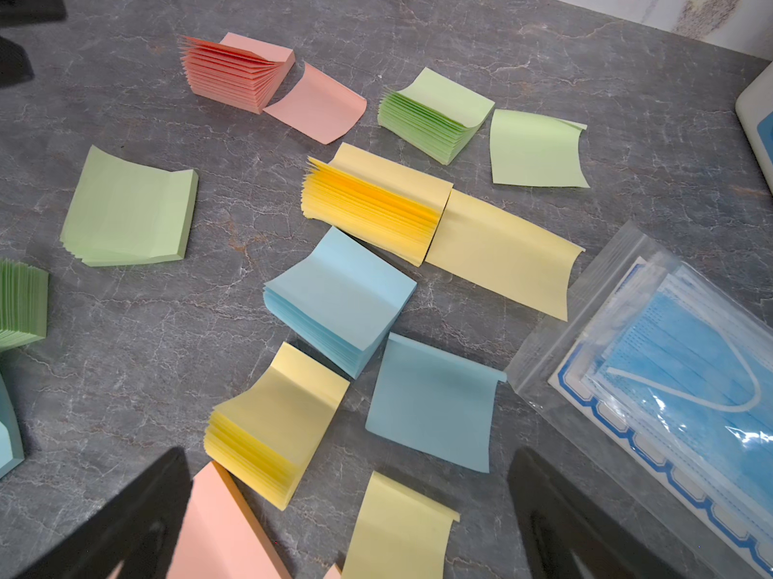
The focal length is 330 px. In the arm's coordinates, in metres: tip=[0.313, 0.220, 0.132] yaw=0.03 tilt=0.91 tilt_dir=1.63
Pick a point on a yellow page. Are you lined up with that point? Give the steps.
Yellow page: pixel (403, 531)
Going straight down, the gripper lands at: (357, 458)
Gap right in the image ≈ 0.027 m
Gap up in the image ≈ -0.036 m
Image right, in the arm's axes = (cos(yaw), sin(yaw)) = (cos(0.03), sin(0.03)) = (1.000, 0.030)
Image up, in the arm's axes = (-sin(yaw), cos(yaw)) = (-0.030, 1.000)
Move = gap right · image right + gap up · image up = 0.027 · (1.000, 0.030) + (-0.036) · (-0.030, 1.000) = (0.028, -0.035) m
New position = tip + move = (0.313, 0.220) + (0.028, -0.035) = (0.341, 0.185) m
Distance to move = √(0.028² + (-0.035)²) = 0.045 m
Lined up (within 0.02 m)? 0.045 ≥ 0.02, so no
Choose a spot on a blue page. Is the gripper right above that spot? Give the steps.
Blue page: pixel (432, 401)
Going straight down, the gripper lands at: (357, 458)
Gap right in the image ≈ 0.050 m
Gap up in the image ≈ 0.032 m
Image right, in the arm's axes = (cos(yaw), sin(yaw)) = (cos(0.03), sin(0.03)) = (1.000, 0.030)
Image up, in the arm's axes = (-sin(yaw), cos(yaw)) = (-0.030, 1.000)
Move = gap right · image right + gap up · image up = 0.050 · (1.000, 0.030) + 0.032 · (-0.030, 1.000) = (0.049, 0.034) m
New position = tip + move = (0.313, 0.220) + (0.049, 0.034) = (0.362, 0.254) m
Distance to move = √(0.049² + 0.034²) = 0.060 m
Lined up (within 0.02 m)? 0.060 ≥ 0.02, so no
